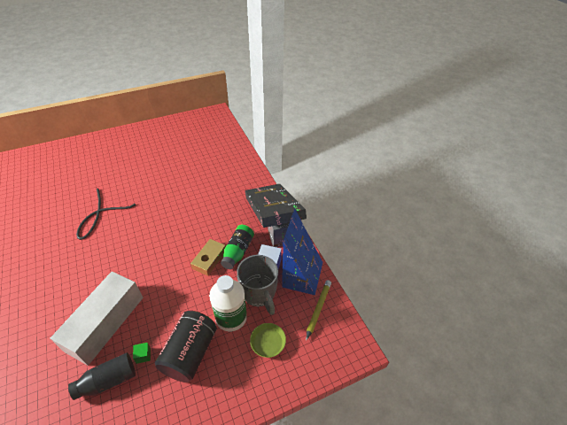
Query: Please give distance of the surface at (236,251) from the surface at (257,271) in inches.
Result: 2.6 in
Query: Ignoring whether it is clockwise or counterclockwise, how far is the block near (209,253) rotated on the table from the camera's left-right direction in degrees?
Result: 64 degrees
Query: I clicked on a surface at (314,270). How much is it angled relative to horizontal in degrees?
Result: 66 degrees
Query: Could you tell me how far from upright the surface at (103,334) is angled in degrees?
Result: 0 degrees
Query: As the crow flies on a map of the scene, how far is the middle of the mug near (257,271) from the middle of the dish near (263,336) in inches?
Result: 4.6 in
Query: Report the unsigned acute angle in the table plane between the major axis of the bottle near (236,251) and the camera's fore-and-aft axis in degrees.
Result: 19 degrees
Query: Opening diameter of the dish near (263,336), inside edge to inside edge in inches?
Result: 2.7 in
